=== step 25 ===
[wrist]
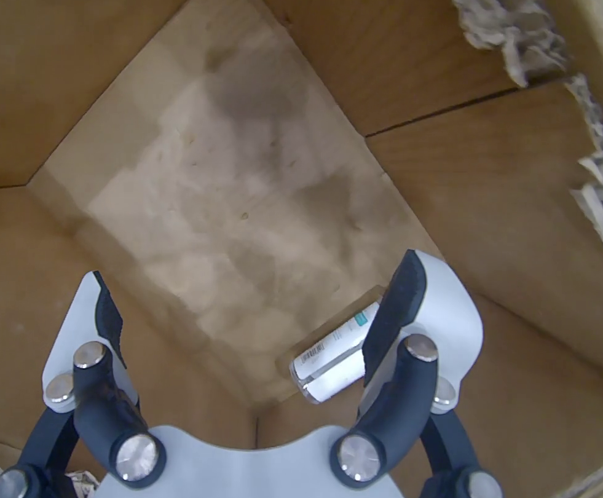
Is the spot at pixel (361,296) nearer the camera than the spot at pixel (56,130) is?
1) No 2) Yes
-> 1
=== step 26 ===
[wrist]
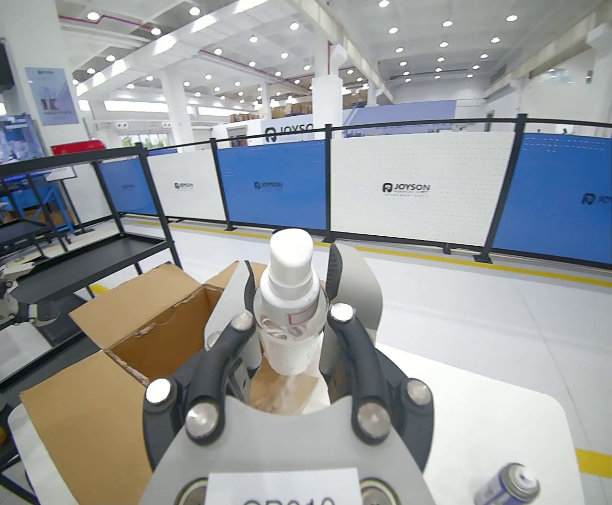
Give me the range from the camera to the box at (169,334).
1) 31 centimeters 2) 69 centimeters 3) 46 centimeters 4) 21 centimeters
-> 3
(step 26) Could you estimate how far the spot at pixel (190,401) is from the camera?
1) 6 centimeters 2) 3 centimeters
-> 1
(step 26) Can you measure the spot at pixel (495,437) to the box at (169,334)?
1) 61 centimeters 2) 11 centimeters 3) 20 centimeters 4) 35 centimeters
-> 1
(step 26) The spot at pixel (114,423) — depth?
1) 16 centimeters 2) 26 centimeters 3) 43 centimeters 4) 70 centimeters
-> 2
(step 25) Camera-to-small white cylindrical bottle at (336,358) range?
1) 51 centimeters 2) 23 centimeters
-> 2
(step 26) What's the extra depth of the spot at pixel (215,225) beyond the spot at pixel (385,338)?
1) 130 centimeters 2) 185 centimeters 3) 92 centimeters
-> 2
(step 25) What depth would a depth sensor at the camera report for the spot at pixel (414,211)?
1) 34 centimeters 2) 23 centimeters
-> 2
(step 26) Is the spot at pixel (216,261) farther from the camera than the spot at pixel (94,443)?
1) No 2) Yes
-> 2
